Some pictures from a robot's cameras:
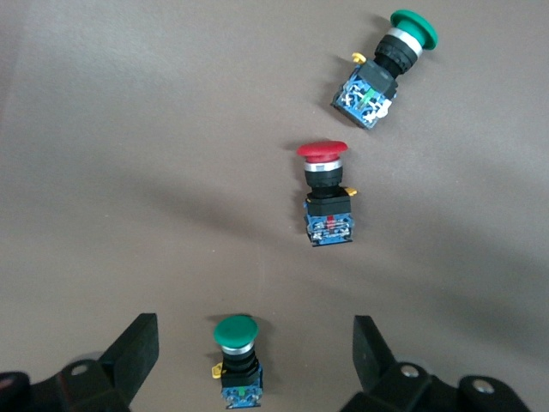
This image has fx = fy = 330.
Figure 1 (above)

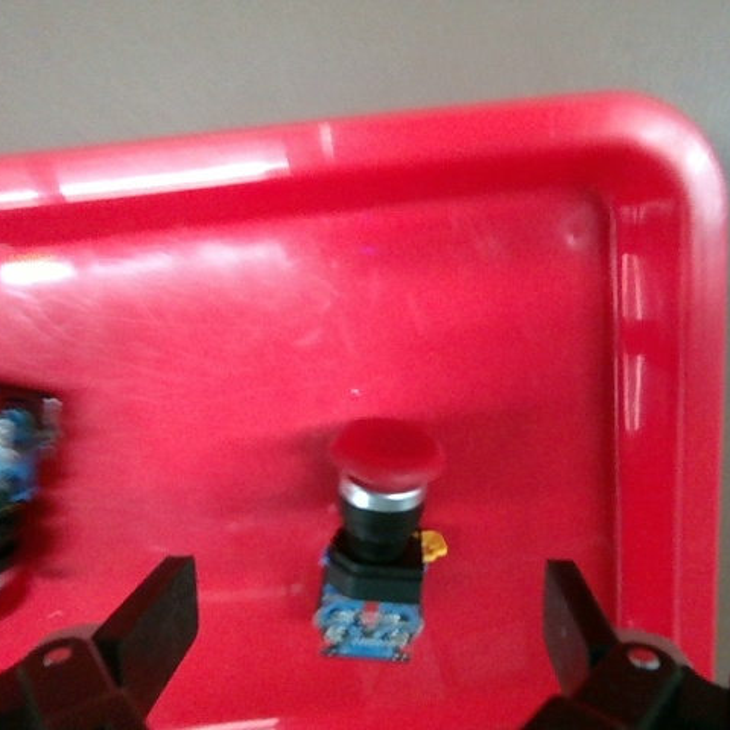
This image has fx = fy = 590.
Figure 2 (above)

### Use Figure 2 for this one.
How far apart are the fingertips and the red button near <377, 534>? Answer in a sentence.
That's about 2.9 cm.

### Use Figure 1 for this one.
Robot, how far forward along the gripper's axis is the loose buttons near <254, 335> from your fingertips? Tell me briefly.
Close to 11.3 cm.

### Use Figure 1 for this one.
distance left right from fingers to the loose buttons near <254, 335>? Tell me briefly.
Close to 0.9 cm to the left.

